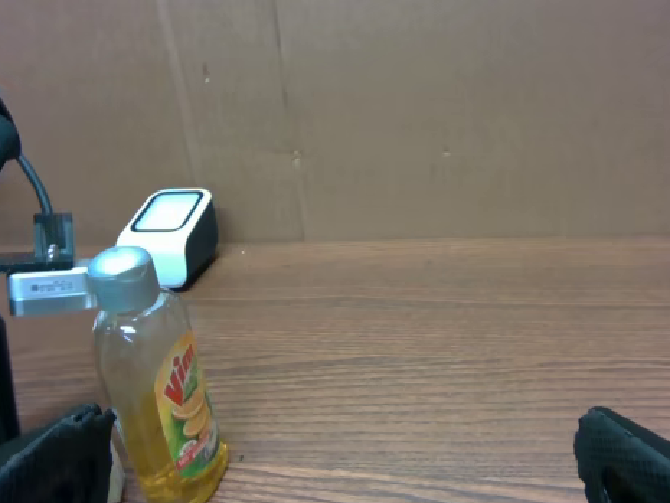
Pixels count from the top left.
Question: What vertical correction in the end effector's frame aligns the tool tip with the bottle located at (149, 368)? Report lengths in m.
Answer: Move 0.086 m down.

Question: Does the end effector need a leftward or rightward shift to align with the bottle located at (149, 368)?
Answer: Left, judging by the image.

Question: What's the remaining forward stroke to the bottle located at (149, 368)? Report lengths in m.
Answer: 0.129 m or so.

